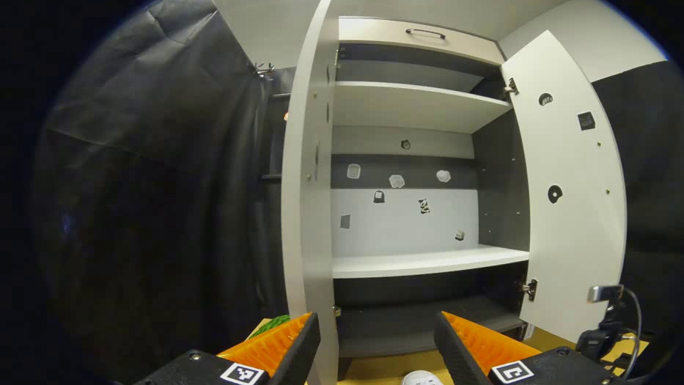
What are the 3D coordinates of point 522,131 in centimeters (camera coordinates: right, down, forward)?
(44.9, -19.4, 45.0)

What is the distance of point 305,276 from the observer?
0.166 meters

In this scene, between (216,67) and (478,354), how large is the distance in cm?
100.5

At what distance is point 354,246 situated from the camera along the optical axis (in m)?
0.740

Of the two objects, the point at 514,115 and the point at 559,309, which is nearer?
the point at 559,309

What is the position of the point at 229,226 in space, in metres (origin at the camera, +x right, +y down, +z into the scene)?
(-0.450, 0.143, 0.848)

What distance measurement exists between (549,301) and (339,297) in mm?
564

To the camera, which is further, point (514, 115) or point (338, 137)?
point (338, 137)

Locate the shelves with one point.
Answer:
(418, 261)

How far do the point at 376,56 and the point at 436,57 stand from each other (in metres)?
0.177

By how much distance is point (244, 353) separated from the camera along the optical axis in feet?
0.266

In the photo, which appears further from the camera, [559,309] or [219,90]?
[219,90]

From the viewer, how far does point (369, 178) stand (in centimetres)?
76.2

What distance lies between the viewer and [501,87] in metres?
0.525

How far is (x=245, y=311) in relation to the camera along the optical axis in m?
0.825

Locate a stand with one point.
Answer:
[597, 342]

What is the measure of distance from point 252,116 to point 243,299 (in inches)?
36.84

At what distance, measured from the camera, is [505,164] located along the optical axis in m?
0.547

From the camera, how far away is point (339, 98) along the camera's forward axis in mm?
588
